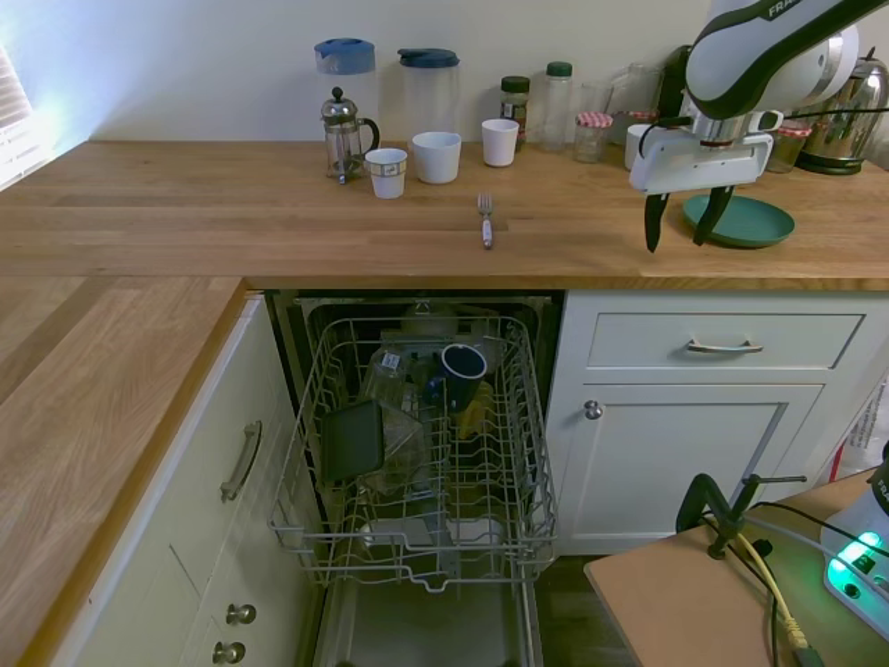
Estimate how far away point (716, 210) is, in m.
0.797
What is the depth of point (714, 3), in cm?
63.6
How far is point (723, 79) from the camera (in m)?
0.550
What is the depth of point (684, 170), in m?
0.732
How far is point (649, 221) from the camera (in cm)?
79.3
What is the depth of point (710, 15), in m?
0.643
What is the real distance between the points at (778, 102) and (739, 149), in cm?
17.1
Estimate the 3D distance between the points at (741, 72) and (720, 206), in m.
0.290
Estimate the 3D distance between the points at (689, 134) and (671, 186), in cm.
6.9
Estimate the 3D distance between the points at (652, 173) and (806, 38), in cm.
24.5
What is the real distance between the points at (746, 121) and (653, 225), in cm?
16.9
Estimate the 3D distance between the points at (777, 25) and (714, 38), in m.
0.061
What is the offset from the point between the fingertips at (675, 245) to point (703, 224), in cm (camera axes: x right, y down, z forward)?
3.8, -3.0, -0.9
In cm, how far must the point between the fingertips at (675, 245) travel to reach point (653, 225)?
7.0
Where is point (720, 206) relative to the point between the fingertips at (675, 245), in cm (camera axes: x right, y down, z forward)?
5.0, -5.1, -3.5
